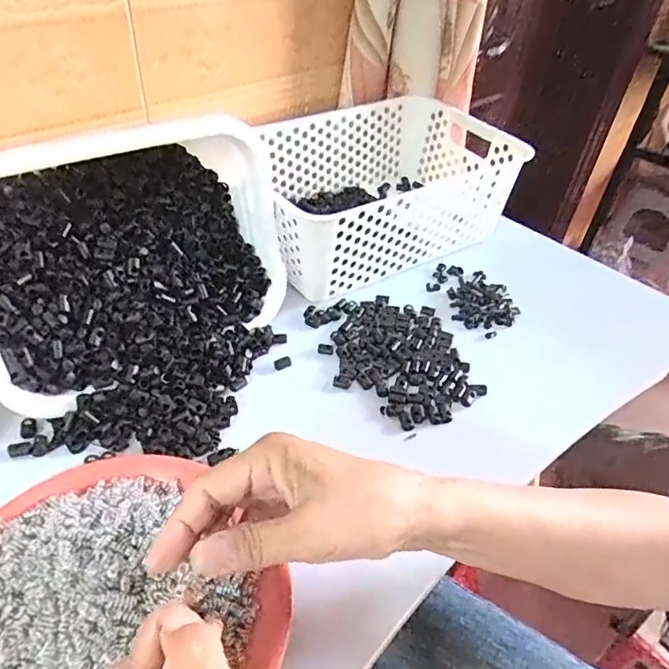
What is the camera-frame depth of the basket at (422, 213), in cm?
63.1
